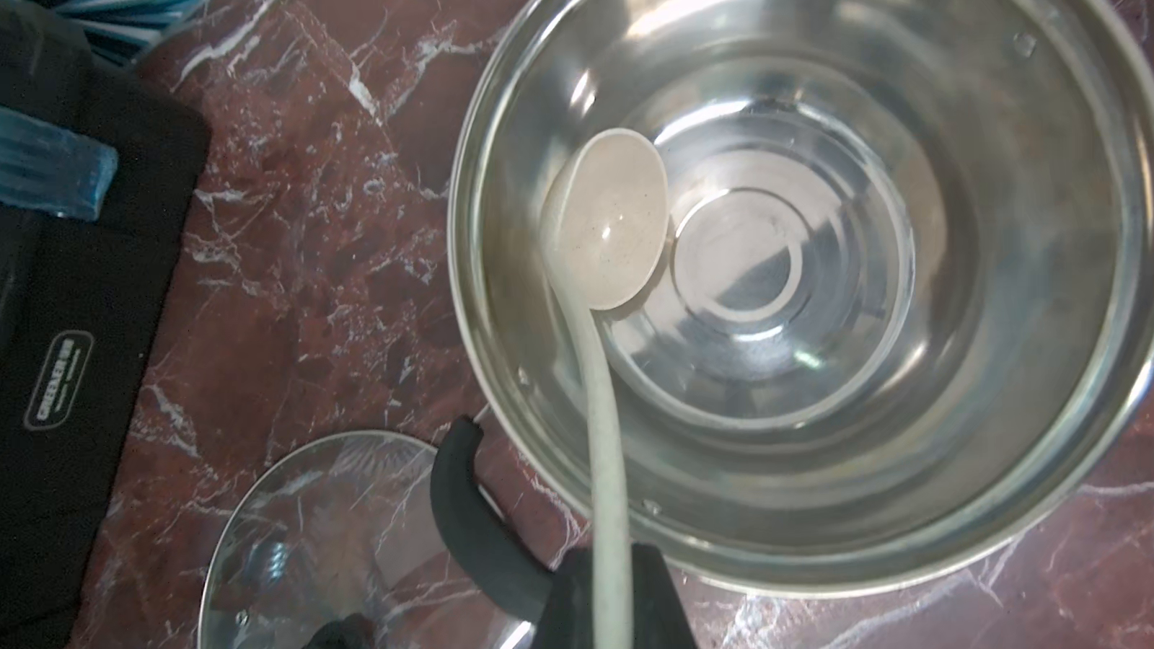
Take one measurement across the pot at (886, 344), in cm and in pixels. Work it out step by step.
Actual size ≈ 26.0 cm
Edges: (500, 45), (1135, 406)
Size in pixels = √((1135 - 500)² + (406 - 45)²) = 730 px
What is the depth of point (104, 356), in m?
0.34
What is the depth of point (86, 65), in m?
0.29
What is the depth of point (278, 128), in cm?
37.2
